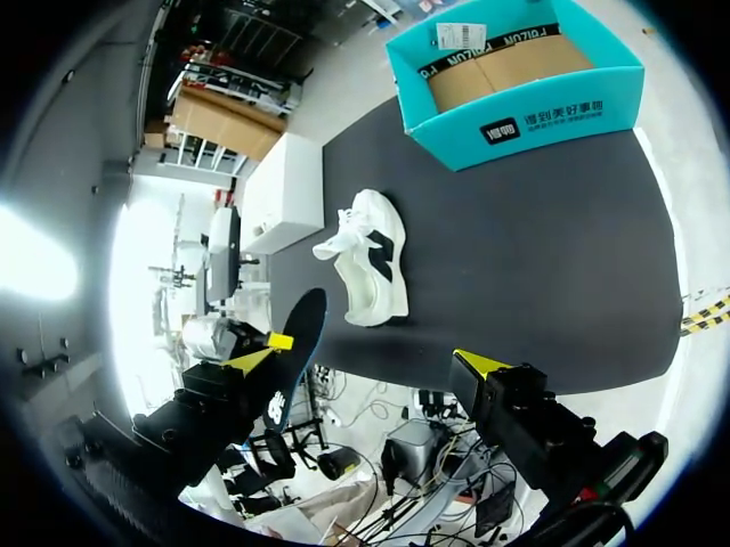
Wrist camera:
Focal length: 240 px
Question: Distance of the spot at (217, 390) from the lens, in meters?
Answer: 0.064 m

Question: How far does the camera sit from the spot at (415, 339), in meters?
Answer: 0.458 m

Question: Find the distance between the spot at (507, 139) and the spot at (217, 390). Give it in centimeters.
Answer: 43.0 cm

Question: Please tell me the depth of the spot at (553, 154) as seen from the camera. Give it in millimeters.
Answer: 277 mm

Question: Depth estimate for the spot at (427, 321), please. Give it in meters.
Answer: 0.443 m

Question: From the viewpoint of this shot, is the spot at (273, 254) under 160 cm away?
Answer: yes

